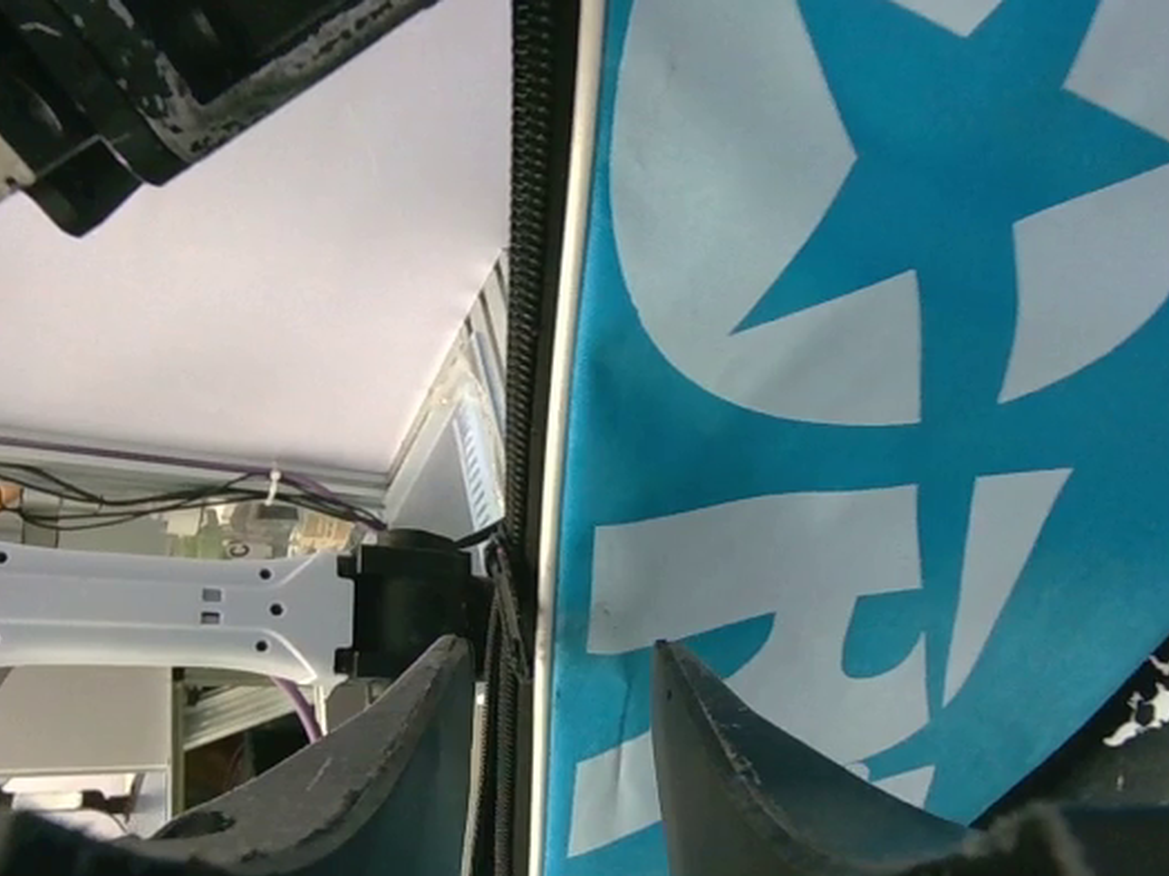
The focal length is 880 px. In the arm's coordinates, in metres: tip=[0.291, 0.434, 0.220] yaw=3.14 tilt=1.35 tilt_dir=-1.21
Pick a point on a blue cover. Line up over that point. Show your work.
Blue cover: pixel (924, 400)
Going straight down, the gripper lands at: (1162, 705)
Gap right in the image ≈ 0.037 m (measured in the arm's xy plane; from this camera angle, the point appears left of the landing spot)
Gap up in the image ≈ 0.047 m
Image right, in the arm's axes = (cos(yaw), sin(yaw)) = (cos(3.14), sin(3.14)) = (-1.000, 0.002)
Image up, in the arm's axes = (-sin(yaw), cos(yaw)) = (-0.002, -1.000)
Move = gap right · image right + gap up · image up = 0.037 · (-1.000, 0.002) + 0.047 · (-0.002, -1.000) = (-0.037, -0.047) m
Goal = tip + move = (0.291, 0.434) + (-0.037, -0.047) = (0.254, 0.387) m
Length of the move = √((-0.037)² + (-0.047)²) = 0.060 m
Lined up already (within 0.02 m)? 0.060 ≥ 0.02, so no
